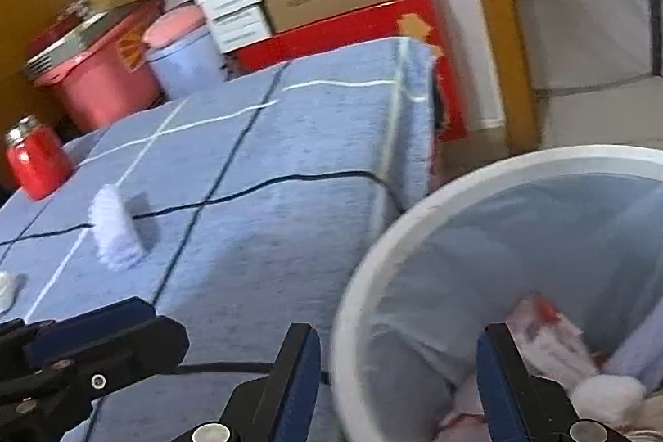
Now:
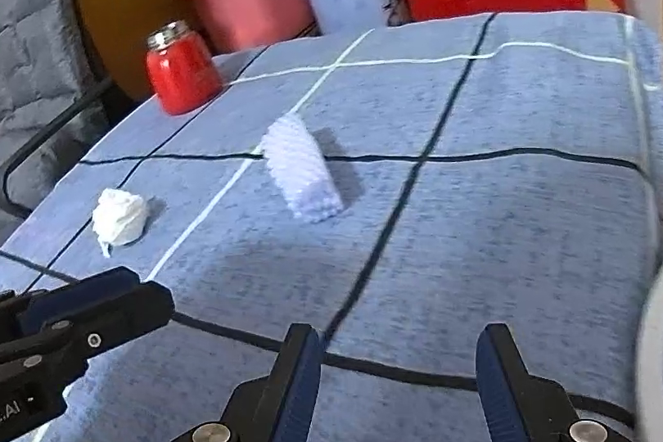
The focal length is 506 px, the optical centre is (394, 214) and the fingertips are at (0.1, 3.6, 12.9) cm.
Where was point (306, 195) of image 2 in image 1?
[112, 249]
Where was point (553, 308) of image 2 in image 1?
[274, 302]
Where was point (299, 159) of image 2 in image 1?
[109, 221]
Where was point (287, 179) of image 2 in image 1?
[101, 239]
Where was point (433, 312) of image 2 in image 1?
[192, 321]
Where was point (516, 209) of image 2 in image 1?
[258, 230]
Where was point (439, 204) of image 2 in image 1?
[208, 237]
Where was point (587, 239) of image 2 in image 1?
[310, 243]
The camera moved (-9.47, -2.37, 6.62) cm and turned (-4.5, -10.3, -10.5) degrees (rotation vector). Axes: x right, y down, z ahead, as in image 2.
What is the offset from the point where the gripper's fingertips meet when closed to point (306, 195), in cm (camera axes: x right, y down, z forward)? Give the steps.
Same point in image 1: (112, 249)
Lens distortion: too large to triangulate
Depth ≈ 30.3 cm
Right of the camera = (x - centre x) × depth / focal length = (306 - 394) × 30.3 / 506 = -5.3 cm
Down from the camera = (y - centre y) × depth / focal length = (195 - 214) × 30.3 / 506 = -1.1 cm
Offset = (right, down, depth) - fingertips = (-5.3, -1.1, 30.3) - (0.1, 3.6, 12.9) = (-5.4, -4.7, 17.4) cm
Between the fingers? no
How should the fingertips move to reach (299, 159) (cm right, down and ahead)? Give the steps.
Same point in image 1: (109, 221)
Lens distortion: too large to triangulate
Depth ≈ 33.0 cm
Right of the camera ≈ -6.3 cm
Down from the camera ≈ -3.7 cm
Offset = (right, down, depth) - fingertips = (-6.3, -3.7, 33.0) - (0.1, 3.6, 12.9) = (-6.4, -7.3, 20.1) cm
Between the fingers? no
